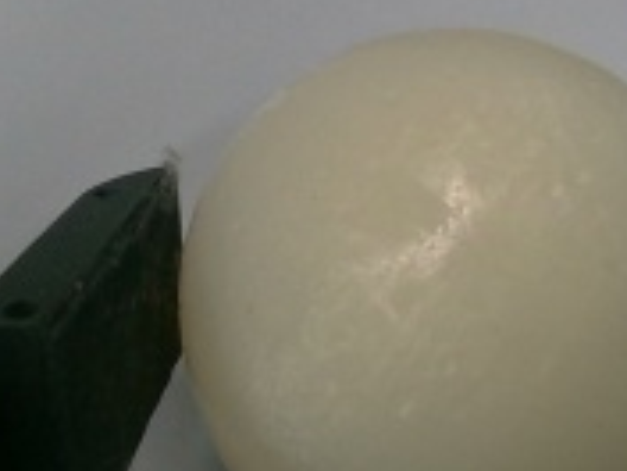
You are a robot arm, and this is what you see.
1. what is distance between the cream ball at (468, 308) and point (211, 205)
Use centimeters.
approx. 3.1 centimeters
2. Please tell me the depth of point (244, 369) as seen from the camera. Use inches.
approx. 3.0 inches
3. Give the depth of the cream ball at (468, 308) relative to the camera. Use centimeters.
approx. 7.2 centimeters
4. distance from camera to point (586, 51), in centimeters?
approx. 13.5 centimeters
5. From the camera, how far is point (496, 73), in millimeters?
approx. 82 millimeters
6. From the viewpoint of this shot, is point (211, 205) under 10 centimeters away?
yes
